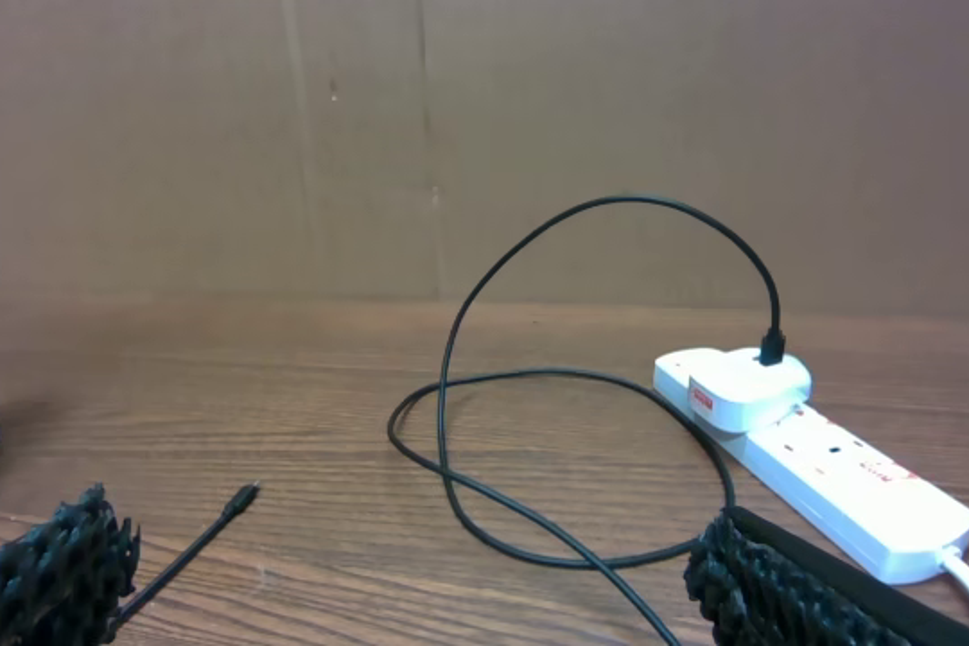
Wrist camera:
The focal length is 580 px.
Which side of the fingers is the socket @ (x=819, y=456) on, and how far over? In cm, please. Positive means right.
22.7
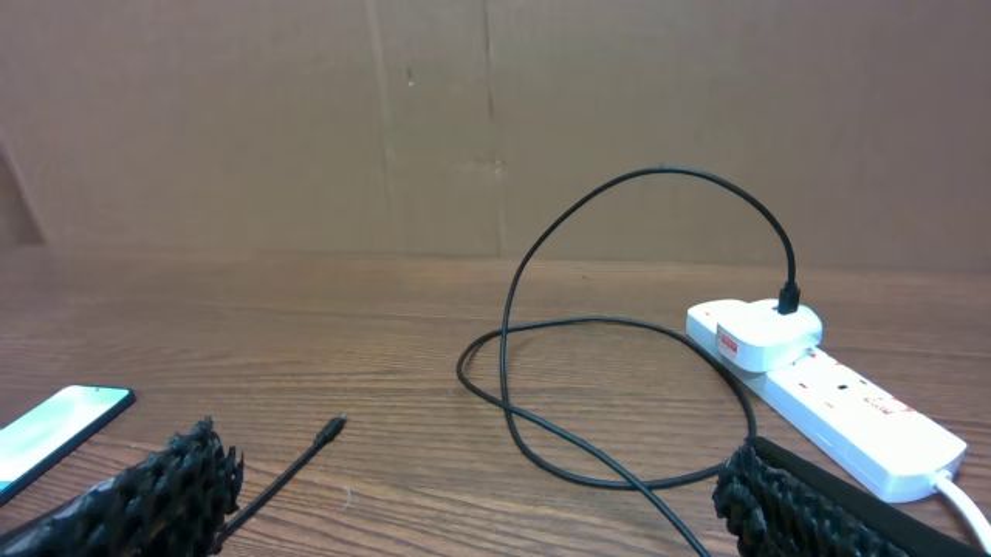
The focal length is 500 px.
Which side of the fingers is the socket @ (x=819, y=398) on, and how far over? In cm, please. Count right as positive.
22.0
